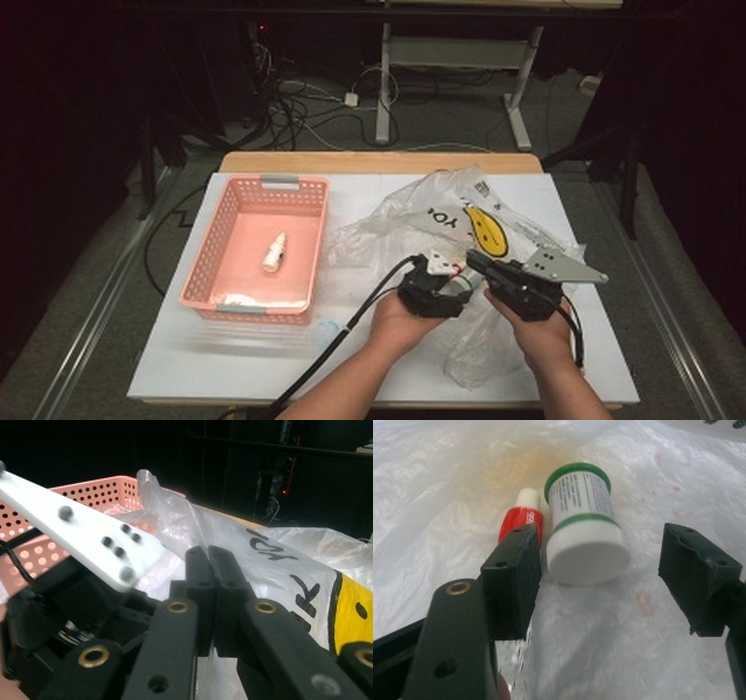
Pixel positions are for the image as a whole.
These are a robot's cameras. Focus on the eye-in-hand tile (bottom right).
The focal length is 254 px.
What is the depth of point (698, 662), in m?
0.12
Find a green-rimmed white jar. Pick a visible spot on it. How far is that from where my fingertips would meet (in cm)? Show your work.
Where the fingertips would meet: pixel (598, 549), depth ≈ 10.8 cm
Green-rimmed white jar: pixel (585, 527), depth ≈ 11.1 cm
Forward = object depth - fingertip depth = 11.1 - 10.8 = 0.3 cm
Right of the fingertips ≈ -0.6 cm
Down from the fingertips ≈ -1.0 cm
Straight-line distance = √(forward² + right² + down²) = √(0.3² + (-0.6)² + (-1.0)²) = 1.2 cm
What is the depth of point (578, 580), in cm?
13.2
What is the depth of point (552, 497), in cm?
13.5
